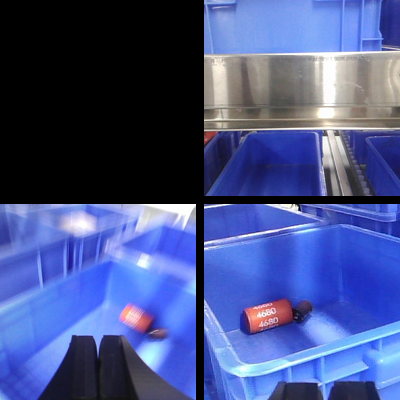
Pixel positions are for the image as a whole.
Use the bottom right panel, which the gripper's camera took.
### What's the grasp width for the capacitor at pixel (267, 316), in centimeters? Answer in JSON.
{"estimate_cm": 4.6}

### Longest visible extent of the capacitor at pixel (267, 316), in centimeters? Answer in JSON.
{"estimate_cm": 12.8}

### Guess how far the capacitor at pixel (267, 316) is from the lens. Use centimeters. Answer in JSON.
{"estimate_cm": 65.4}

